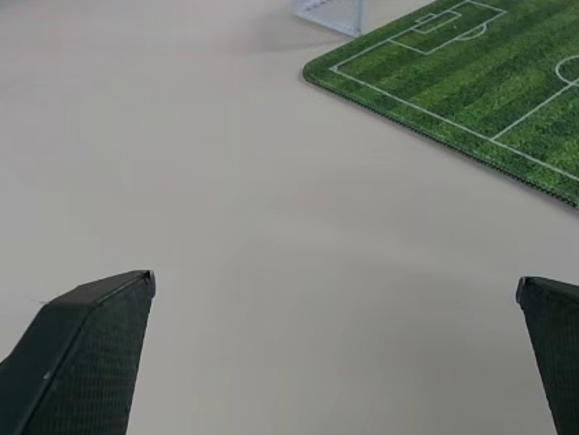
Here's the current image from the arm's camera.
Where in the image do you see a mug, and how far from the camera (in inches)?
I don't see any mug in this image.
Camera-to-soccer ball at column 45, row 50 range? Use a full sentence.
I can't spot any soccer ball.
Tell me the distance from the viewpoint to the green striped field mat at column 572, row 92. Use a full sentence.
The camera sees the green striped field mat at column 572, row 92 at a depth of 10.2 inches.
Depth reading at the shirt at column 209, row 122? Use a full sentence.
I don't see any shirt in this image.
